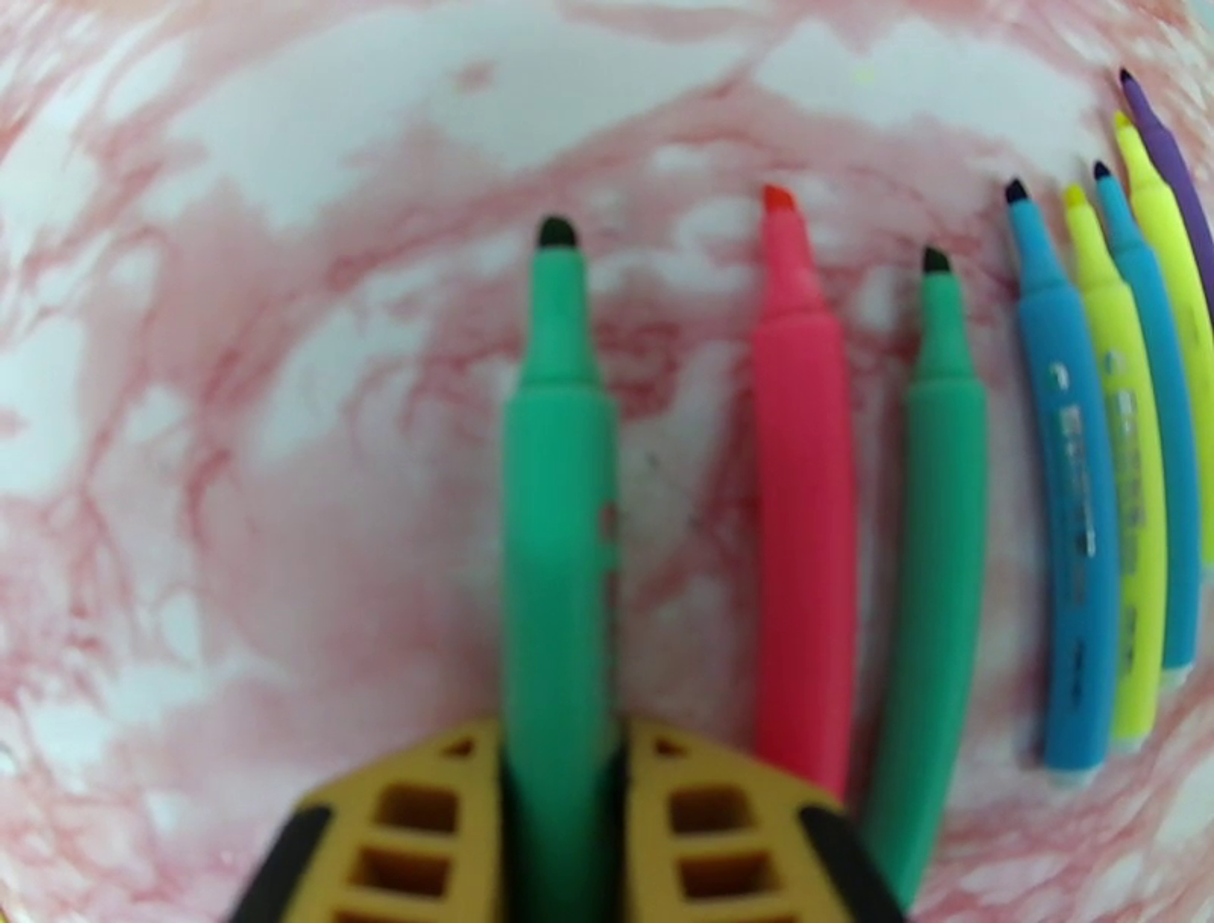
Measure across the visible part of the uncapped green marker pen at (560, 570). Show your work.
Actual span ≈ 1.3 cm
Edge pixels: (503, 570), (615, 571)
Span in the image = sqrt((615 - 503)^2 + (571 - 570)^2) = 112 px
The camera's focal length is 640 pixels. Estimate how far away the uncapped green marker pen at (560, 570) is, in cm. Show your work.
Depth = focal length * actual span / span in the image = 640 * 1.3 / 112 = 7.4 cm
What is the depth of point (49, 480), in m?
0.106
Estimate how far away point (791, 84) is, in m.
0.109
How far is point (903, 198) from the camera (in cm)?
10.5
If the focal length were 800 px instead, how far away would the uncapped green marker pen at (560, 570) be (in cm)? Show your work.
Depth = focal length * actual span / span in the image = 800 * 1.3 / 112 = 9.3 cm
